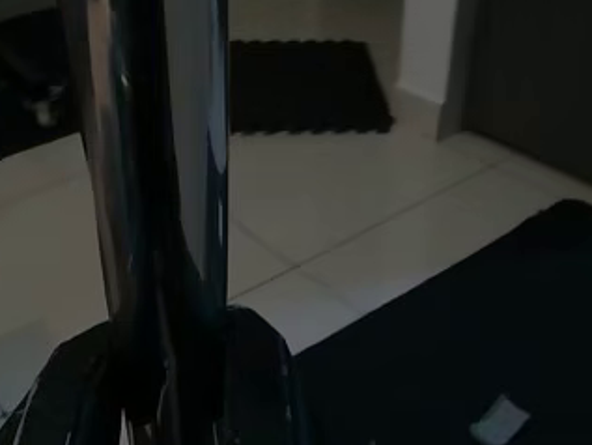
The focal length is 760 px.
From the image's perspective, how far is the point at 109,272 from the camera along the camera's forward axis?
91mm

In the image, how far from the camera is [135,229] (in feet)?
0.276

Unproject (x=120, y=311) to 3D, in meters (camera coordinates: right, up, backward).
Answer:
(-0.021, -0.011, -0.089)

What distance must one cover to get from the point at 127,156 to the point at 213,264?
1.8 cm

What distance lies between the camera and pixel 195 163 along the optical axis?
3.26 inches

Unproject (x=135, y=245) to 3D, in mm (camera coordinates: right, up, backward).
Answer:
(-19, -3, -85)

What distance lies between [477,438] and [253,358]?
936 millimetres

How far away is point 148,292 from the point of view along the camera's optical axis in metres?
0.087

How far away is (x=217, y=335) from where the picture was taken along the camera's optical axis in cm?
9.2

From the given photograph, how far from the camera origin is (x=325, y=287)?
1.206 metres

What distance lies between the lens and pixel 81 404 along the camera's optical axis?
81 millimetres

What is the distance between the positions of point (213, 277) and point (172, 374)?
1.3 centimetres

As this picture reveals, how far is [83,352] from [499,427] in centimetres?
95.1

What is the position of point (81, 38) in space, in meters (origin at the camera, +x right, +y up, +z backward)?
(-0.023, 0.019, -0.077)

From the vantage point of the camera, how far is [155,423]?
9.4cm

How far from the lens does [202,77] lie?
80 mm
